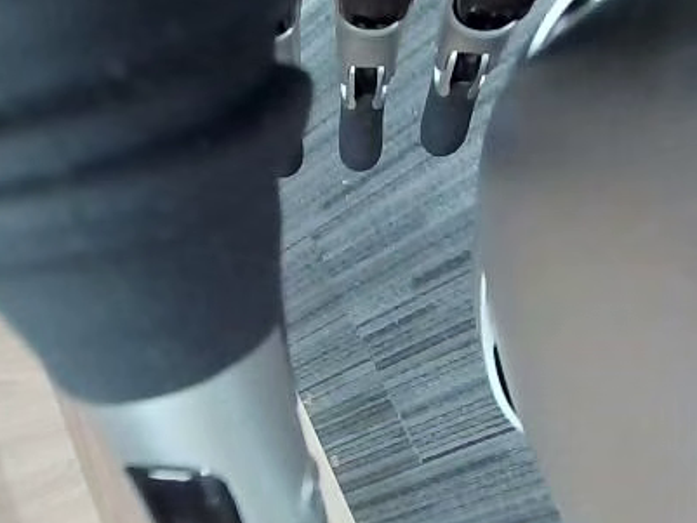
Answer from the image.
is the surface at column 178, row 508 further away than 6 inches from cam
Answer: no
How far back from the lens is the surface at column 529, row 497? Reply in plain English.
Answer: The distance between the camera and the surface at column 529, row 497 comes out to 23 inches.
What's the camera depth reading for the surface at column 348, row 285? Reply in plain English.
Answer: The z-distance from the camera to the surface at column 348, row 285 is 26 inches.
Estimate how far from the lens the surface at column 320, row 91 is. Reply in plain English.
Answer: The camera sees the surface at column 320, row 91 at a depth of 27 inches.
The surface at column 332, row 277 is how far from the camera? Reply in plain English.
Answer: The surface at column 332, row 277 lies at roughly 27 inches from the camera.
